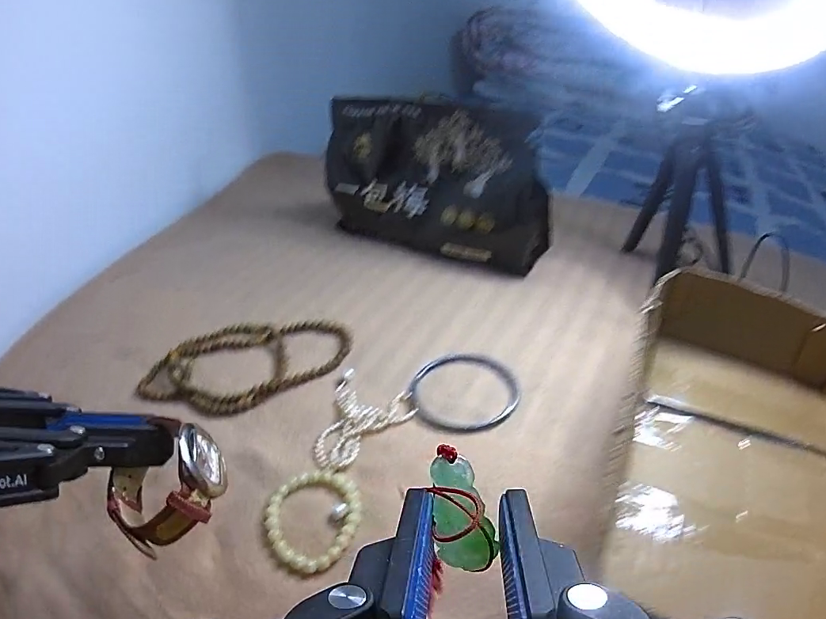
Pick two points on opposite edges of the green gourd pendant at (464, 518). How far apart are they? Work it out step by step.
Real span ≈ 3.1 cm
Edge pixels: (459, 453), (469, 572)
Span in the image = sqrt((469 - 459)^2 + (572 - 453)^2) = 119 px
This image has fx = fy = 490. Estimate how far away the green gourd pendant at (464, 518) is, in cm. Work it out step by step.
Depth = focal length * real span / span in the image = 490 * 3.1 / 119 = 12.8 cm
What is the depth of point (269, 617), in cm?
21.1
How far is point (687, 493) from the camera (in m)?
0.256
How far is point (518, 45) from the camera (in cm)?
94.2
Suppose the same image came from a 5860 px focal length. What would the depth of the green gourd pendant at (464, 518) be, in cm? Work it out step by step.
Depth = focal length * real span / span in the image = 5860 * 3.1 / 119 = 152.7 cm
